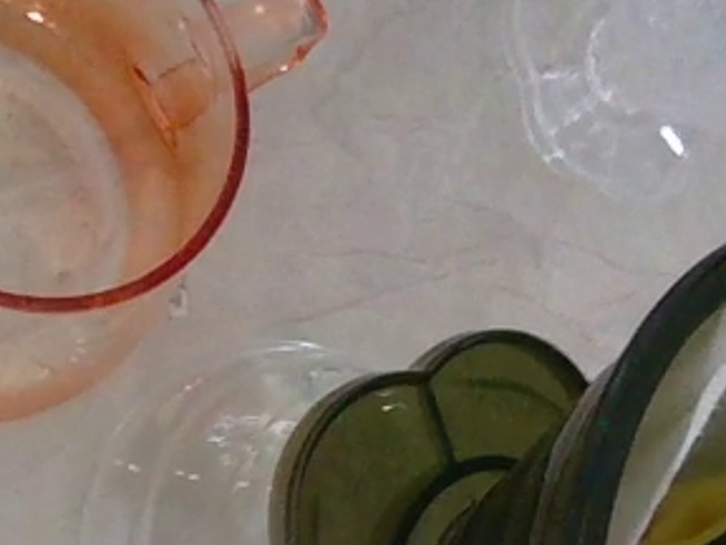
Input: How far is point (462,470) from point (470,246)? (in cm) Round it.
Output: 15cm
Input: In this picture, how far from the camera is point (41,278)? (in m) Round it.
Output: 0.24m
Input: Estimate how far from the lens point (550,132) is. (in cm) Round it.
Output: 34cm
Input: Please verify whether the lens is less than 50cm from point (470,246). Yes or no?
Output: yes
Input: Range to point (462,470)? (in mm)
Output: 179mm
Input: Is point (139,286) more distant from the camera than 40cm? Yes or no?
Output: no
